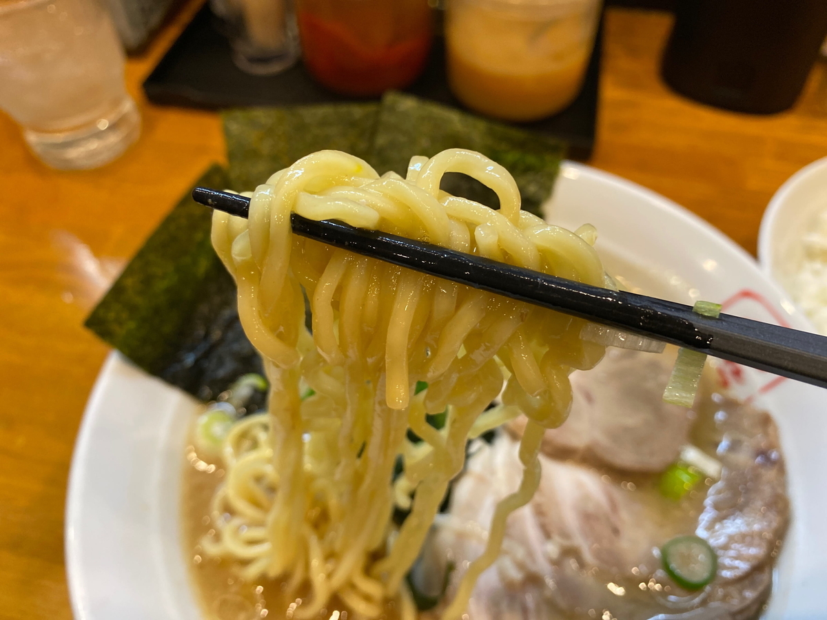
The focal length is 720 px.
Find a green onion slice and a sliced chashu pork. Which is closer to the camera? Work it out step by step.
Green onion slice: at (690, 561), depth ≈ 22.0 cm
Sliced chashu pork: at (619, 416), depth ≈ 24.9 cm
Comparison: 22.0 < 24.9
Closer: green onion slice
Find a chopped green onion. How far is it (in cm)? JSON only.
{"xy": [619, 339], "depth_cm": 15.0}
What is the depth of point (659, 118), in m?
0.344
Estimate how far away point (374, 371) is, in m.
0.166
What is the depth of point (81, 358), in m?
0.253
